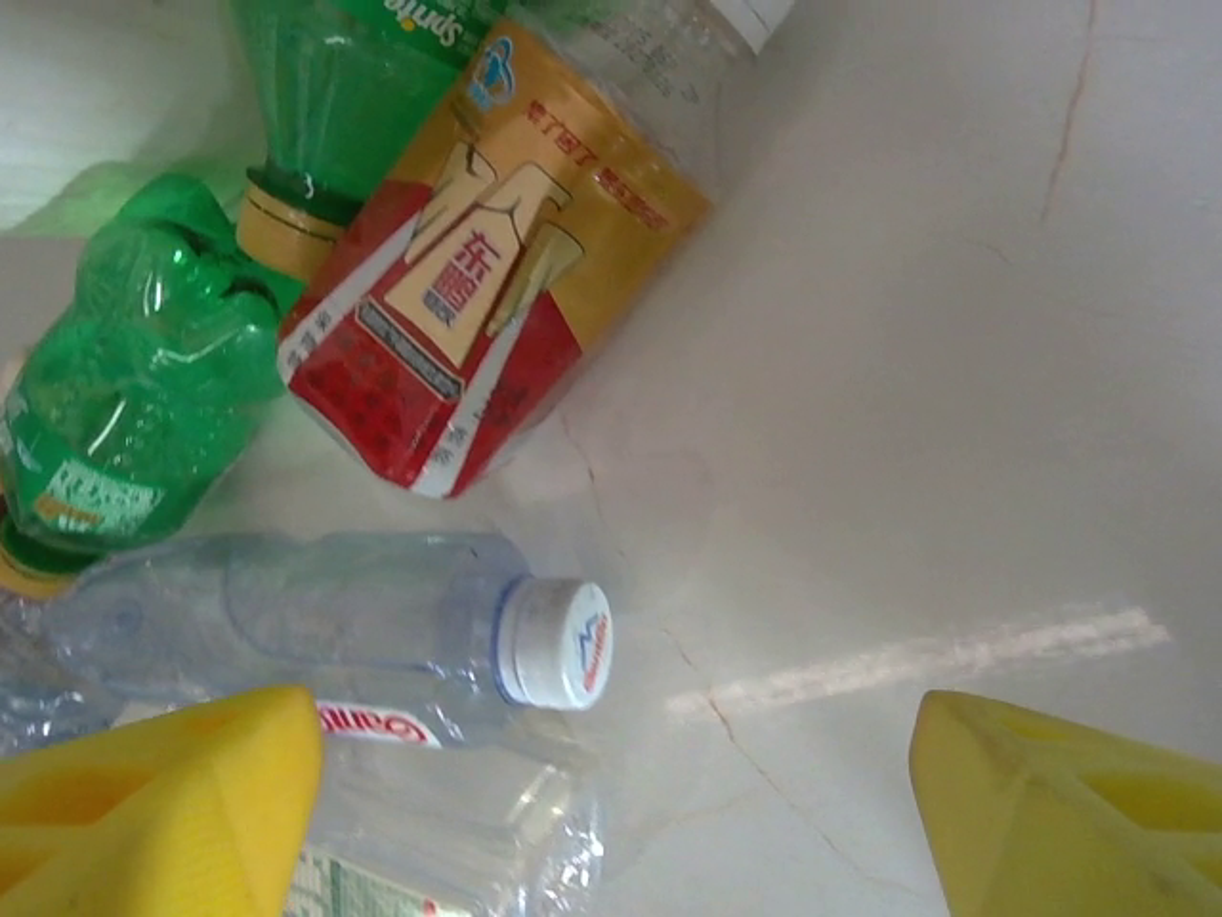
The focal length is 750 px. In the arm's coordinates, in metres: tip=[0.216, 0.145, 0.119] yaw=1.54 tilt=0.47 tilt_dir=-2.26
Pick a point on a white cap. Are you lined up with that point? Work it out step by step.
White cap: pixel (558, 635)
Spot straight below the gripper: (773, 520)
Gap right in the image ≈ -0.041 m
Gap up in the image ≈ -0.022 m
Image right, in the arm's axes = (cos(yaw), sin(yaw)) = (cos(1.54), sin(1.54)) = (0.031, 1.000)
Image up, in the arm's axes = (-sin(yaw), cos(yaw)) = (-1.000, 0.031)
Move = gap right * image right + gap up * image up = -0.041 * (0.031, 1.000) + (-0.022) * (-1.000, 0.031) = (0.021, -0.042) m
Target = tip + move = (0.216, 0.145) + (0.021, -0.042) = (0.237, 0.103) m
Distance to move = sqrt(0.021^2 + (-0.042)^2) = 0.047 m
Lined up (within 0.02 m)? 0.047 >= 0.02, so no
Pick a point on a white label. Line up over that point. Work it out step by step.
White label: pixel (333, 887)
Spot straight below the gripper: (773, 520)
Gap right in the image ≈ -0.098 m
Gap up in the image ≈ -0.095 m
Image right, in the arm's axes = (cos(yaw), sin(yaw)) = (cos(1.54), sin(1.54)) = (0.031, 1.000)
Image up, in the arm's axes = (-sin(yaw), cos(yaw)) = (-1.000, 0.031)
Move = gap right * image right + gap up * image up = -0.098 * (0.031, 1.000) + (-0.095) * (-1.000, 0.031) = (0.092, -0.101) m
Target = tip + move = (0.216, 0.145) + (0.092, -0.101) = (0.308, 0.044) m
Distance to move = sqrt(0.092^2 + (-0.101)^2) = 0.137 m
Lined up already (within 0.02 m)? 0.137 >= 0.02, so no
